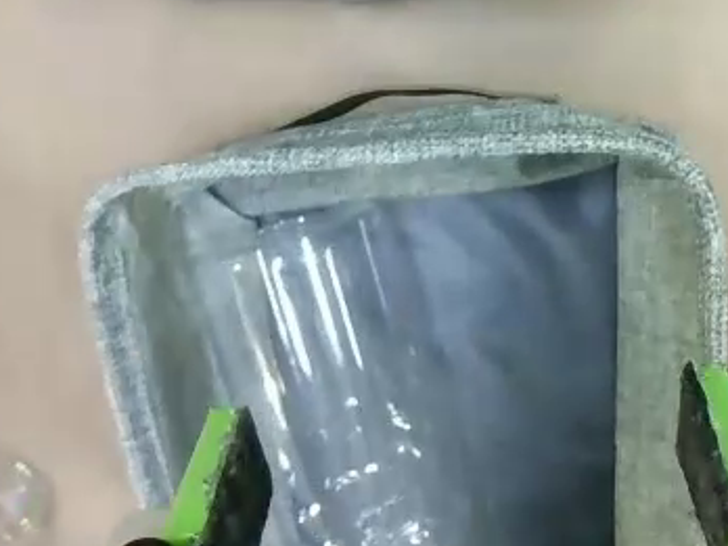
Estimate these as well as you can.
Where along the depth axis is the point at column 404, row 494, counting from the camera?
The point at column 404, row 494 sits about 14.5 in away.
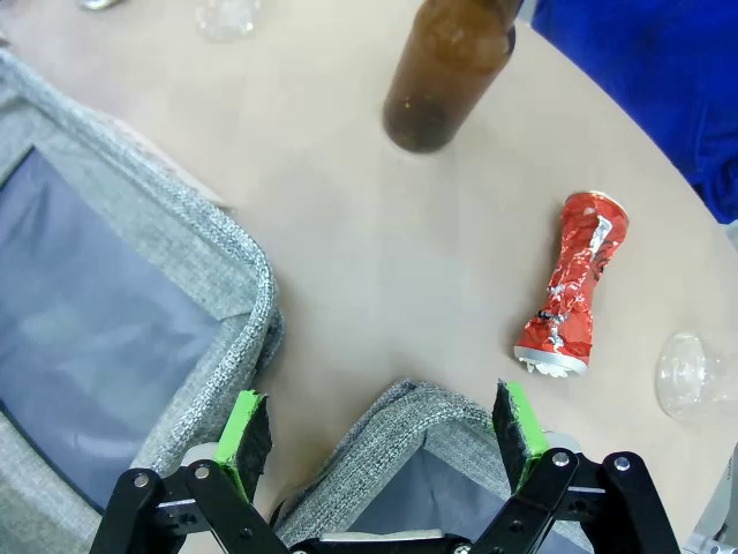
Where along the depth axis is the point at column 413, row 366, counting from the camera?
The point at column 413, row 366 sits about 10.4 in away.
